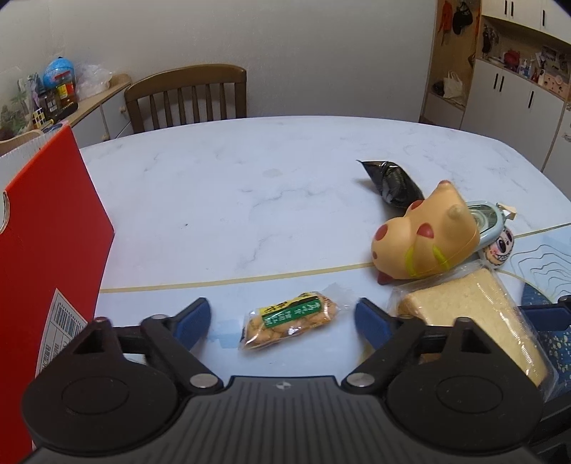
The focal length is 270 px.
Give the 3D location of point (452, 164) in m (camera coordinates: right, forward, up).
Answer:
(0.236, 0.308, 0.101)

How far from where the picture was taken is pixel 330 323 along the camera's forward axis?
154 millimetres

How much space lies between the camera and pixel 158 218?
0.224 m

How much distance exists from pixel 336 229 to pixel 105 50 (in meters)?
1.104

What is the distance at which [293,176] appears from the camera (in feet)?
0.881

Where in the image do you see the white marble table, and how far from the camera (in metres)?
(232, 179), 0.265 metres

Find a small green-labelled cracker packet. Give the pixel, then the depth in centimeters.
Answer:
[290,318], 14.0 centimeters

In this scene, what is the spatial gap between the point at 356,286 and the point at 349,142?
0.228 metres

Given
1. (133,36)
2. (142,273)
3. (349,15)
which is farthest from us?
(349,15)

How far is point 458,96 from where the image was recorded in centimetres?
200.3

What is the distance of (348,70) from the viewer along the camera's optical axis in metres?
0.922

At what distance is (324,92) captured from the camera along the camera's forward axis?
38.50 inches

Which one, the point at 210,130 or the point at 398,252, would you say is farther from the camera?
the point at 210,130

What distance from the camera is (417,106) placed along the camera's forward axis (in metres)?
1.067

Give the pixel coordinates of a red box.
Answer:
[47,257]

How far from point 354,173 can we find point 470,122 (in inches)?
99.27

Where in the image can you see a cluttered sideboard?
(52, 100)

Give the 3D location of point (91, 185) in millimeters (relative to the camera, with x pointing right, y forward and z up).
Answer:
(-151, 169, 41)

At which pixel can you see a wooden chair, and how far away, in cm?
(188, 76), 78.2 cm

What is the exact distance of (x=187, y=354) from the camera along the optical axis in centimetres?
7.3

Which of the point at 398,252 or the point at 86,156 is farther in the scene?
the point at 86,156

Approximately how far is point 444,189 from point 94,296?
9.72 inches
